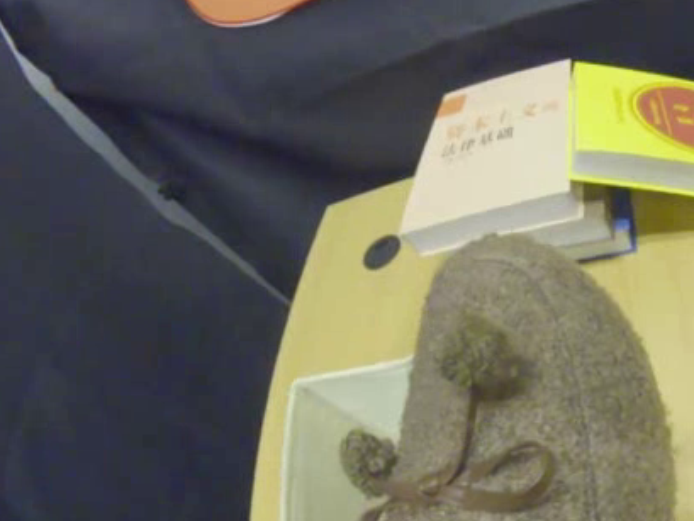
distance from camera to point (316, 445)?
approx. 0.363 m

distance from camera to point (436, 209)?
approx. 0.516 m

distance from camera to point (504, 109)?
approx. 0.603 m

